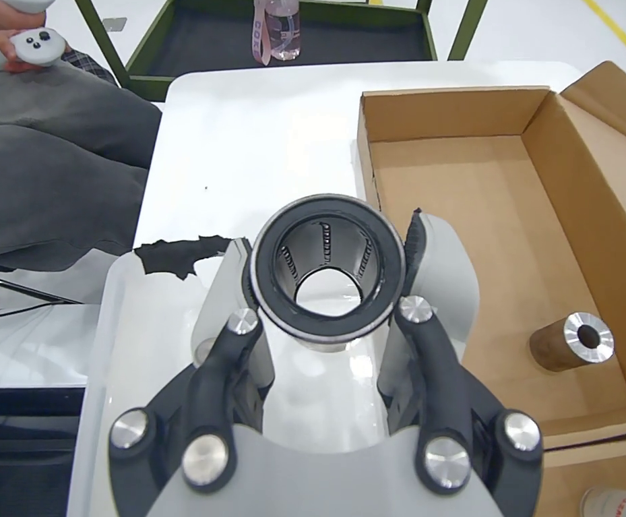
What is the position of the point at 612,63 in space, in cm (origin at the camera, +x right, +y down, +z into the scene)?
(31.1, -20.2, 27.9)

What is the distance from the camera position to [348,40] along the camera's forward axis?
0.758 meters

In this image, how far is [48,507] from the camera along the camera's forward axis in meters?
0.507

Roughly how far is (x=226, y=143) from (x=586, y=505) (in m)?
0.477

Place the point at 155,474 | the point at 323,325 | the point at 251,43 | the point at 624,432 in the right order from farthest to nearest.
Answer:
the point at 251,43 → the point at 624,432 → the point at 323,325 → the point at 155,474

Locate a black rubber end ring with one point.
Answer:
[324,300]

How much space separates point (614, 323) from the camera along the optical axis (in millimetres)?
256

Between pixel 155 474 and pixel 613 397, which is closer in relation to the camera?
pixel 155 474

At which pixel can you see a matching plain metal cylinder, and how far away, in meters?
(573, 344), 0.218 meters

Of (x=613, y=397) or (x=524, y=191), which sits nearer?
(x=613, y=397)

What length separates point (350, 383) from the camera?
0.272 m

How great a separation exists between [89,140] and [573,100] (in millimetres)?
667

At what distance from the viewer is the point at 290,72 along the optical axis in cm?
43.2

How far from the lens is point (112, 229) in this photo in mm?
529

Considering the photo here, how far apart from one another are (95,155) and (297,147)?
1.087 feet

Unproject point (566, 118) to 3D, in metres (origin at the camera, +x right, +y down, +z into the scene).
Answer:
(0.260, -0.144, 0.293)

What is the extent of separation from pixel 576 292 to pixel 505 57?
1.591m

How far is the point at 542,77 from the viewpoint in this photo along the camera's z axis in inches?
16.18

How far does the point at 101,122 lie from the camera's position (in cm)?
51.0
